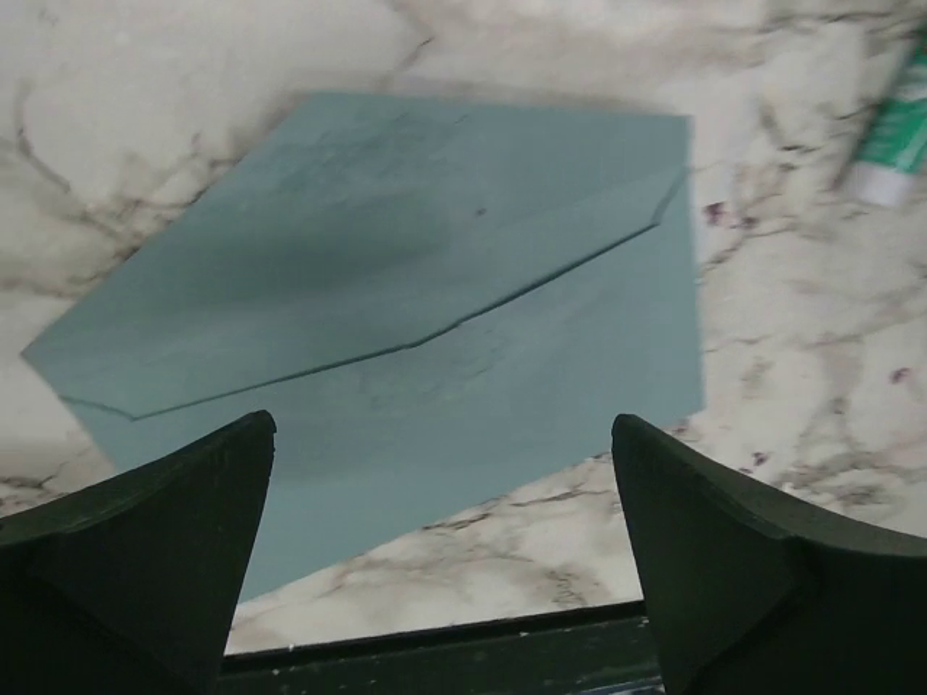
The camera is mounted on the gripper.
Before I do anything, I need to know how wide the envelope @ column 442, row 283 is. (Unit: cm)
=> I'd put it at 22.0cm.
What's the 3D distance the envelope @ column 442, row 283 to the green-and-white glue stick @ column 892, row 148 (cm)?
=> They're about 16.4cm apart.
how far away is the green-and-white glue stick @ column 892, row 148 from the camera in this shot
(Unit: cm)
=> Its depth is about 19.6cm.
